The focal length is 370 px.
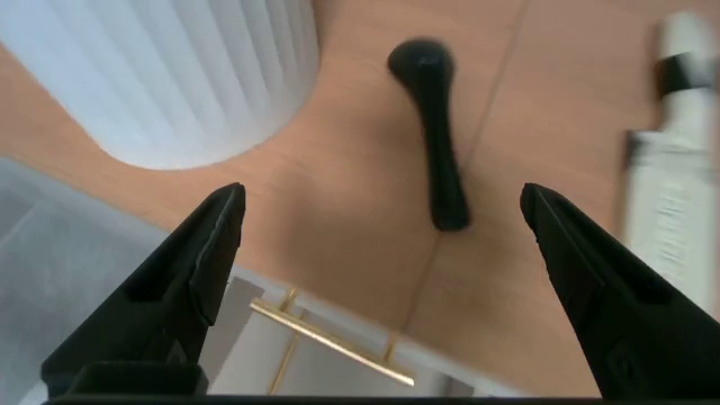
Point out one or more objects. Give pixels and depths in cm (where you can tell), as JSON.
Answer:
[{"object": "black utensil", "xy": [433, 124]}, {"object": "holder", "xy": [180, 68], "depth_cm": 15.9}]

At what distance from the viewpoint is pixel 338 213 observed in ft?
0.75

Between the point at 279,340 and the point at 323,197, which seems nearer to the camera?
the point at 323,197

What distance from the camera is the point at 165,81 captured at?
6.36 inches

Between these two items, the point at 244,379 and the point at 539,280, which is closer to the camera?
the point at 539,280

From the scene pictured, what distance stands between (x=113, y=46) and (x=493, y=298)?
21.4cm

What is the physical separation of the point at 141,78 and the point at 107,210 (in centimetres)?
11.6

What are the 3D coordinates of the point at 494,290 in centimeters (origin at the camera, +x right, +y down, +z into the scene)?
(7.7, 4.9, 20.5)

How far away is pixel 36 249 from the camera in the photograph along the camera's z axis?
1052 millimetres

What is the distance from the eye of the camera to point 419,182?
23.5 cm

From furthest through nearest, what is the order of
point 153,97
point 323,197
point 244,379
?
point 244,379 → point 323,197 → point 153,97

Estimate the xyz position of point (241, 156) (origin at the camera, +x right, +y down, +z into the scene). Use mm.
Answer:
(-78, -31, 245)

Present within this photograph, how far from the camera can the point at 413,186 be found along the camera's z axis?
9.23 inches

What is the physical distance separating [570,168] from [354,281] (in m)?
0.17

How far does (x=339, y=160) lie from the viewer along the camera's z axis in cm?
24.5

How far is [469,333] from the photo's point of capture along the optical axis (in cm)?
19.6

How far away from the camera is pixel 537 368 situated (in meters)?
0.19

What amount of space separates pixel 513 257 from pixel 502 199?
0.04 metres
